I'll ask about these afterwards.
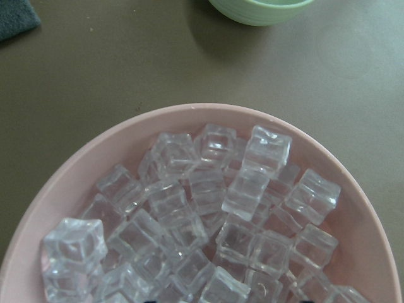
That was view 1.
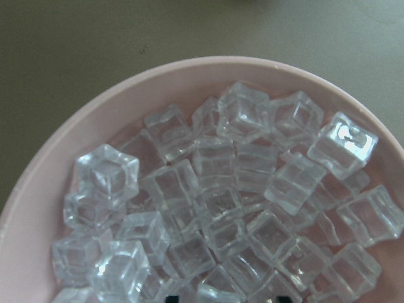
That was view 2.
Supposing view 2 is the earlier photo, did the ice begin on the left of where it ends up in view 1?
no
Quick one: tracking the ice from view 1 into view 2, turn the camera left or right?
right
